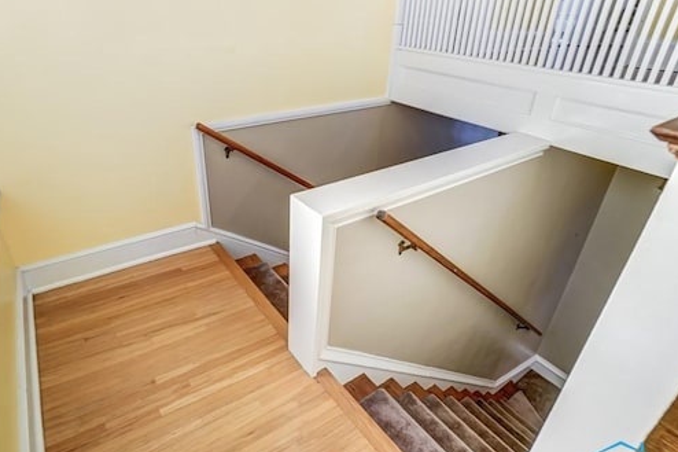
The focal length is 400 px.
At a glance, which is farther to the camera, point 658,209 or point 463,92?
point 463,92

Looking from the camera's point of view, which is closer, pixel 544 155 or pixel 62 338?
pixel 62 338

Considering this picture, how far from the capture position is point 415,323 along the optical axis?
7.56ft

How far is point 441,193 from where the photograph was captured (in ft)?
6.03

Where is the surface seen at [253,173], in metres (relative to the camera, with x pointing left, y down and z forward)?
(0.57, -0.35, 2.57)

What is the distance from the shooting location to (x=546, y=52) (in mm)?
2217

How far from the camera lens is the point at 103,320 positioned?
1.97 metres

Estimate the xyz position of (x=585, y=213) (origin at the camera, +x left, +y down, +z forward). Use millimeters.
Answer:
(-1831, -100, 3200)

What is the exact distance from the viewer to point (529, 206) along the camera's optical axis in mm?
2546

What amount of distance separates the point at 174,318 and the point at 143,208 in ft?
2.23

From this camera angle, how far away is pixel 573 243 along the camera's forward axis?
132 inches

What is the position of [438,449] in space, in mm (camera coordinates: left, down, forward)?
(-418, 962, 1803)

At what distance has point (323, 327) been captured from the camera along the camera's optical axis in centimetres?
173

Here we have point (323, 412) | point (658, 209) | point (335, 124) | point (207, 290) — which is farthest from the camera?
point (335, 124)

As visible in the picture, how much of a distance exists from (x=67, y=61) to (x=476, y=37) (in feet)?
7.30

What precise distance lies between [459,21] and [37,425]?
116 inches

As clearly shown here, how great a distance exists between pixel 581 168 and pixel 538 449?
2.19 metres

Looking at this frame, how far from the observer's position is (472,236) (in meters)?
2.26

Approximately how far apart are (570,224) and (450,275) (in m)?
1.35

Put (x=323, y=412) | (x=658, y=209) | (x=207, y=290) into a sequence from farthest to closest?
(x=207, y=290)
(x=323, y=412)
(x=658, y=209)

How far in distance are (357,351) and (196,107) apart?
1560 millimetres

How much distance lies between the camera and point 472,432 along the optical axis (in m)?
2.30

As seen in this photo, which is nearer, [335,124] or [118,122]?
[118,122]
